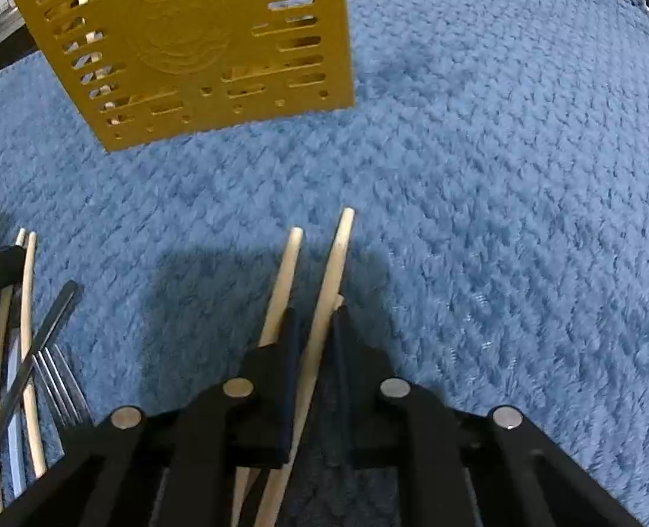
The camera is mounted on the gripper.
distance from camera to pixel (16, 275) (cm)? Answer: 14.7
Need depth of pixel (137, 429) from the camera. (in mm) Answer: 66
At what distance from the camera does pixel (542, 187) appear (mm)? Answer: 147
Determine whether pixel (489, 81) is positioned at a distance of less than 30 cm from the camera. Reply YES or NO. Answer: YES
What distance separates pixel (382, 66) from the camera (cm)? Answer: 19.5
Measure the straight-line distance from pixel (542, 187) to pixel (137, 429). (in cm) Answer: 17.6
